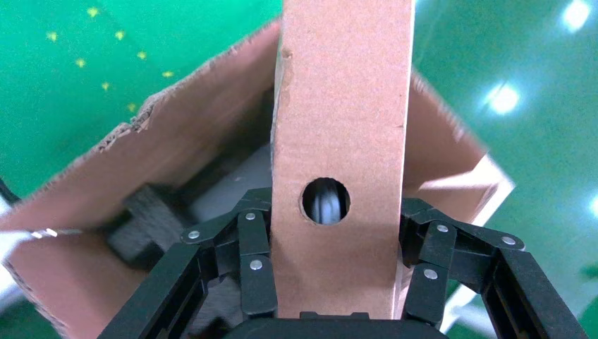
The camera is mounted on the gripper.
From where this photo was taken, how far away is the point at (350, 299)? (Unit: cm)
12.1cm

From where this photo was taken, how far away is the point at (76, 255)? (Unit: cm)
34.9cm

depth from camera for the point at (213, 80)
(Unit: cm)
31.9cm

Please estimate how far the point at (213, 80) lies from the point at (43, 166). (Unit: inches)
13.2in

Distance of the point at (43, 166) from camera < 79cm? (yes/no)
yes

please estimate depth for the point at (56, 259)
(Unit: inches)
12.7in

